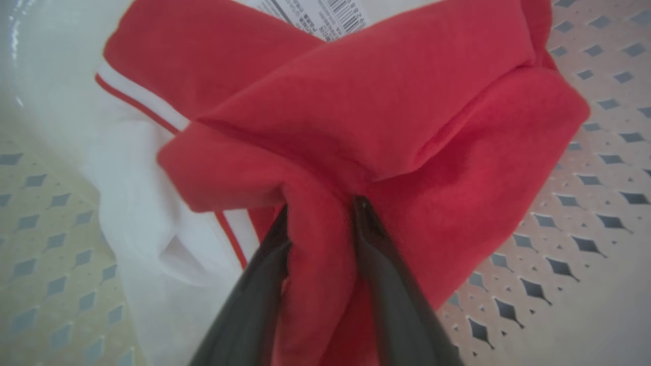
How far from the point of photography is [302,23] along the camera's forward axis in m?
0.13

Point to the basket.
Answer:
[585,213]

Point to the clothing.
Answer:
[356, 101]
